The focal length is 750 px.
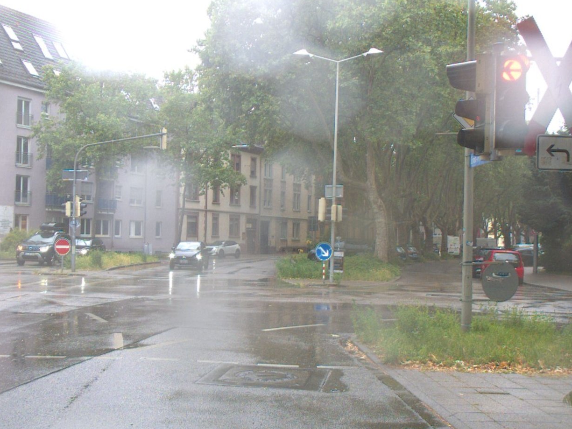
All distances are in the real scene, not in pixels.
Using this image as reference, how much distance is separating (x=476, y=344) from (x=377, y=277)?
2251 cm

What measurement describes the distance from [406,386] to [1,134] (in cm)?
5061

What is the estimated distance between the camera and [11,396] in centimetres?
686

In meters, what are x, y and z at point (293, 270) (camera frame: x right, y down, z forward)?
(0.32, 2.32, 32.64)

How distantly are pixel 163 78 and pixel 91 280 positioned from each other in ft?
127

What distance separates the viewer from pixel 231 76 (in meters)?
33.5

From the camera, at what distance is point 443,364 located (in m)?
9.30

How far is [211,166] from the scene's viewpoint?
6757cm

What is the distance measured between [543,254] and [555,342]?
126ft

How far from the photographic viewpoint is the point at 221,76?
3466cm

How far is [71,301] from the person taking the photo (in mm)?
29284

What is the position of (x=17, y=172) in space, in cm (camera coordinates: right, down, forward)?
(-1973, -293, 5448)

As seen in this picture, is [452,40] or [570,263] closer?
[452,40]

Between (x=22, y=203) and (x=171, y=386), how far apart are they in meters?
51.2

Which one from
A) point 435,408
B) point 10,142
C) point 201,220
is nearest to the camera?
point 435,408

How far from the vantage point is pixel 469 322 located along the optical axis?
37.4 feet

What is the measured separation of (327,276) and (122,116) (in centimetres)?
2903

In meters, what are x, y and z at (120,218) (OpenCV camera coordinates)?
(-14.44, 0.36, 65.10)

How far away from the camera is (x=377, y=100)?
116 feet

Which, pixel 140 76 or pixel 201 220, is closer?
pixel 140 76

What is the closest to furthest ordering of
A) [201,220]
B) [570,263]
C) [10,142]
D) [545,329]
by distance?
[545,329]
[570,263]
[10,142]
[201,220]

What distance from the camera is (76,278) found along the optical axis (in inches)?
1157

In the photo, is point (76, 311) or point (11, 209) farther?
point (11, 209)
